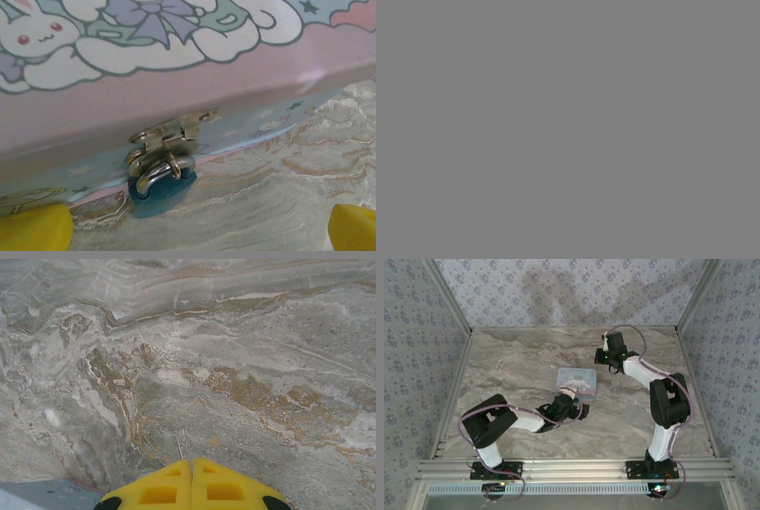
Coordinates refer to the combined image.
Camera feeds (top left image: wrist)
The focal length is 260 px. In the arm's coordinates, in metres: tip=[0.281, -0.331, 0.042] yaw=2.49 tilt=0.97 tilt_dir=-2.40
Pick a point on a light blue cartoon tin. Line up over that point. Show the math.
Light blue cartoon tin: pixel (179, 41)
Going straight down, the gripper lands at: (185, 227)
Gap right in the picture ≈ -0.018 m
Gap up in the picture ≈ 0.032 m
Picture right, in the arm's axes = (cos(yaw), sin(yaw)) = (cos(2.49), sin(2.49)) = (-0.795, 0.606)
Picture up, in the arm's axes = (-sin(yaw), cos(yaw)) = (-0.606, -0.795)
Move = gap right × picture right + gap up × picture up = -0.018 × (-0.795, 0.606) + 0.032 × (-0.606, -0.795) = (-0.005, -0.036) m
Goal = tip + move = (0.281, -0.331) + (-0.005, -0.036) = (0.276, -0.367) m
Length of the move = √((-0.005)² + (-0.036)²) = 0.036 m
Lined up to begin with (within 0.02 m)? 0.036 ≥ 0.02, so no
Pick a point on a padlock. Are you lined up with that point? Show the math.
Padlock: pixel (163, 194)
Going straight down, the gripper lands at: (185, 227)
Gap right in the picture ≈ -0.013 m
Gap up in the picture ≈ 0.007 m
Picture right, in the arm's axes = (cos(yaw), sin(yaw)) = (cos(2.49), sin(2.49)) = (-0.795, 0.606)
Picture up, in the arm's axes = (-sin(yaw), cos(yaw)) = (-0.606, -0.795)
Move = gap right × picture right + gap up × picture up = -0.013 × (-0.795, 0.606) + 0.007 × (-0.606, -0.795) = (0.006, -0.013) m
Goal = tip + move = (0.281, -0.331) + (0.006, -0.013) = (0.287, -0.344) m
Length of the move = √(0.006² + (-0.013)²) = 0.014 m
Lined up (within 0.02 m)? 0.014 < 0.02, so yes
